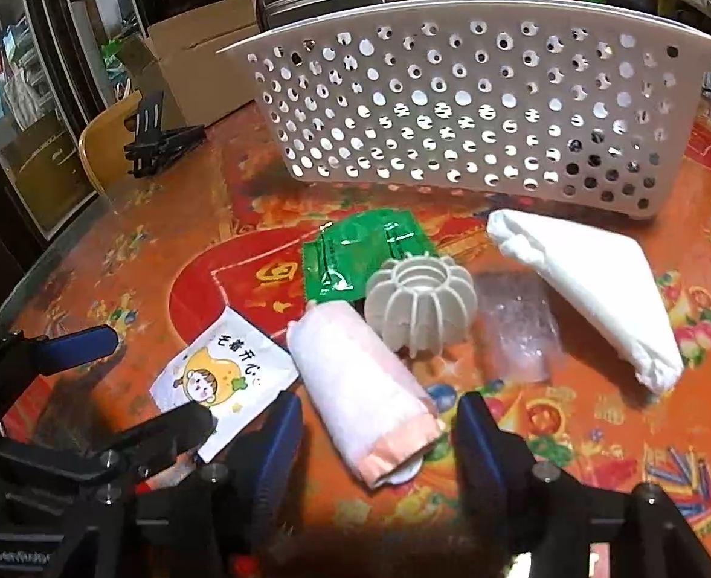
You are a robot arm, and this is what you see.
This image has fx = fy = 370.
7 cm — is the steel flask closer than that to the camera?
I'd need a view that shows the steel flask, and this one doesn't.
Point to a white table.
I don't see the white table anywhere in the frame.
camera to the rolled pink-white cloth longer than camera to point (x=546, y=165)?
nope
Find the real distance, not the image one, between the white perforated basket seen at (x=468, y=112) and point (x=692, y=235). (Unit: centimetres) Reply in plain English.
A string stretched from the white perforated basket seen at (x=468, y=112) to point (x=692, y=235) would measure 16.2 cm.
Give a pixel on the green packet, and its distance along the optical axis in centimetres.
(x=362, y=254), 18.7 cm
